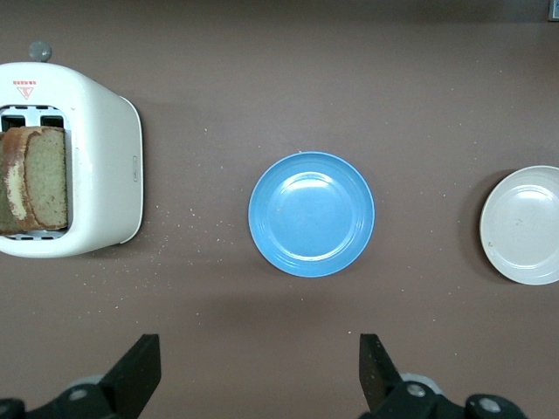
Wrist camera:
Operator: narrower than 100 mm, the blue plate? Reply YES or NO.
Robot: NO
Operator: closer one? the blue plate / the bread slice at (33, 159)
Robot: bread slice
